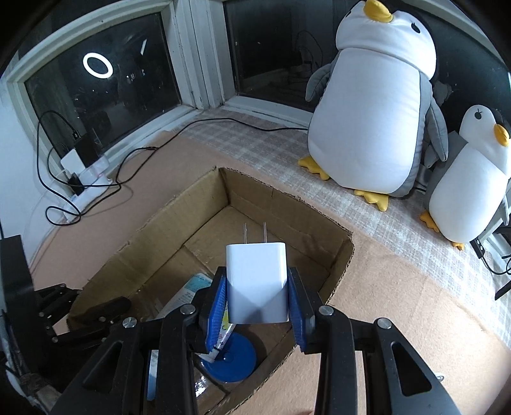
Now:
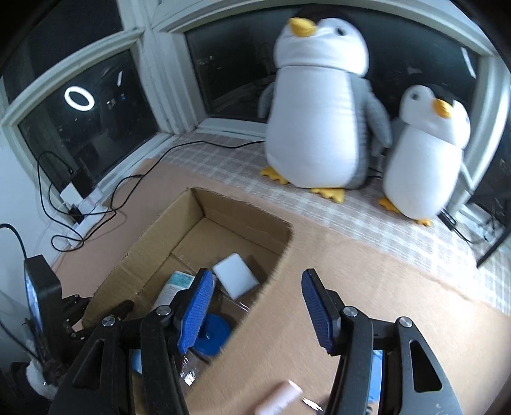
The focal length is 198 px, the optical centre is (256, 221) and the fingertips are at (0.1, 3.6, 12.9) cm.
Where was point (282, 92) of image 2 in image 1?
[341, 75]
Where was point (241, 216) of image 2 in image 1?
[280, 211]
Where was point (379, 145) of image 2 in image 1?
[434, 156]
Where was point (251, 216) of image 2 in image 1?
[294, 213]
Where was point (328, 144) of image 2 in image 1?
[388, 144]
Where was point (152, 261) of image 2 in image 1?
[159, 253]
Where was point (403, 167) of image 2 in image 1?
[455, 184]
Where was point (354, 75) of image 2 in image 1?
[423, 75]
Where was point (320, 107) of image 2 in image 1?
[386, 100]
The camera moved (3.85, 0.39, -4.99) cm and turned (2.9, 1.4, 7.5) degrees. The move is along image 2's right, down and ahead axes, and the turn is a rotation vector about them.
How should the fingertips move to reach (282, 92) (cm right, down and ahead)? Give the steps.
Match in image 1: (341, 75)
Lens distortion: too large to triangulate
Depth by eye ≈ 23.0 cm
Right of the camera ≈ 3.7 cm
Down from the camera ≈ -18.0 cm
Offset = (right, down, depth) - fingertips = (3.7, -18.0, 23.0) - (0.1, 3.6, 12.9) = (3.6, -21.6, 10.1) cm
Between the fingers? no
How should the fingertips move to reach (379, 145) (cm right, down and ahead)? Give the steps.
Match in image 1: (434, 156)
Lens distortion: too large to triangulate
Depth by eye ≈ 23.2 cm
Right of the camera ≈ 18.0 cm
Down from the camera ≈ -11.2 cm
Offset = (right, down, depth) - fingertips = (18.0, -11.2, 23.2) - (0.1, 3.6, 12.9) = (17.9, -14.8, 10.3) cm
Between the fingers? no
